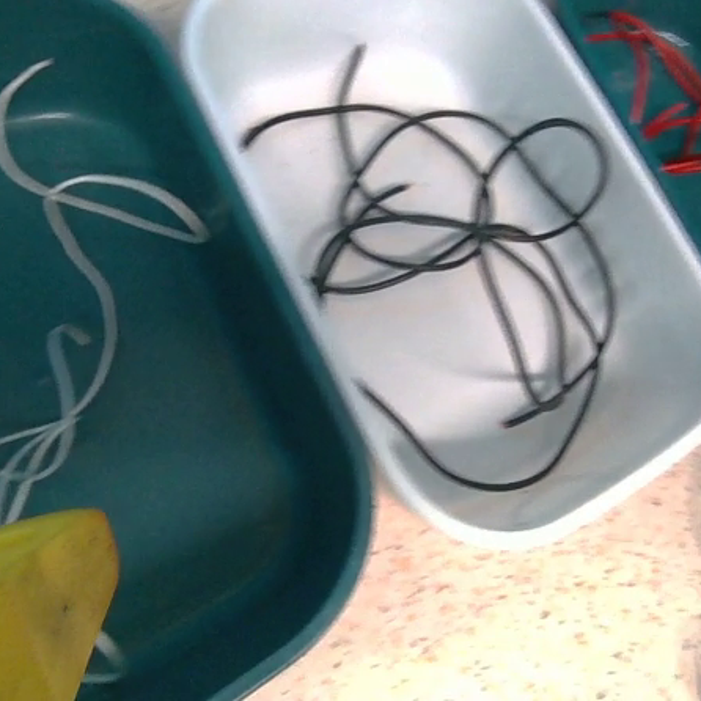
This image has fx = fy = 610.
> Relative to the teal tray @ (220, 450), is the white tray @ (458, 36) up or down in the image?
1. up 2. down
1.
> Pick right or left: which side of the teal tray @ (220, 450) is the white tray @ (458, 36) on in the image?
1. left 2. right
2.
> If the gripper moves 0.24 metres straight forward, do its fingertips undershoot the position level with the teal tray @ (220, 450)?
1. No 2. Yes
1.
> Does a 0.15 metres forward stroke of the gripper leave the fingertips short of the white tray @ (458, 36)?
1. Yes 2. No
1.
